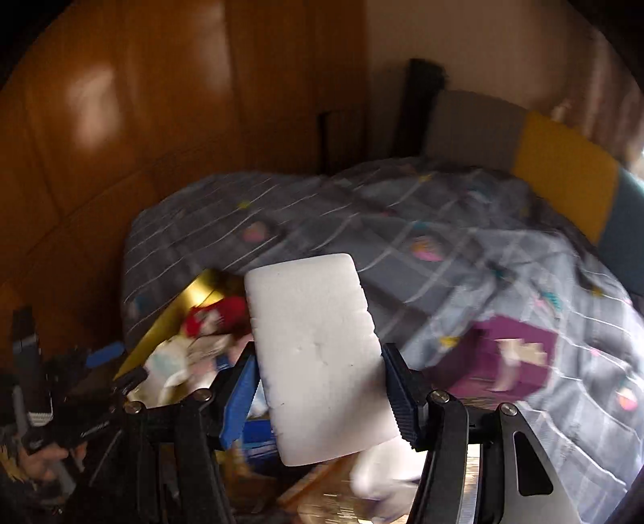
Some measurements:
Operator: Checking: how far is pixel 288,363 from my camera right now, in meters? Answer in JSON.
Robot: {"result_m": 0.101}
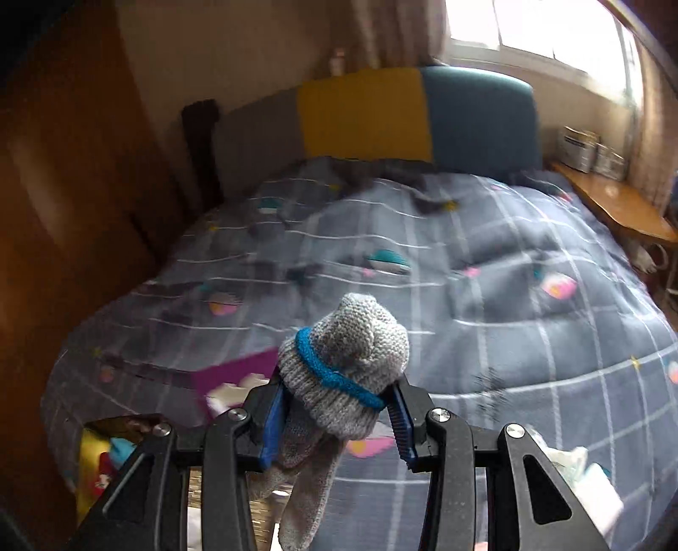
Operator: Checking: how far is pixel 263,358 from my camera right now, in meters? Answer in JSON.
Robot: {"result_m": 0.204}
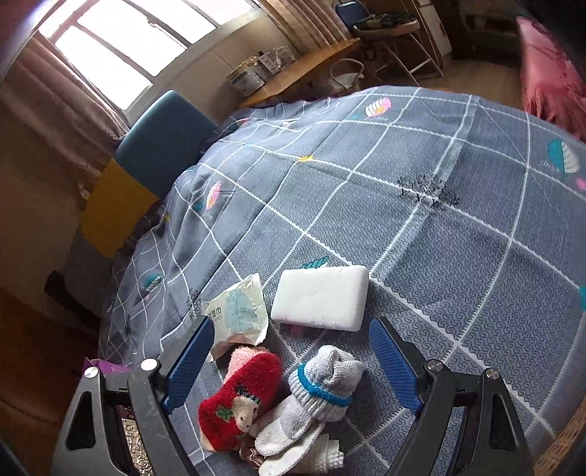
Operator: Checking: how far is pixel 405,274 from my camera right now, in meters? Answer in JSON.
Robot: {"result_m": 0.183}
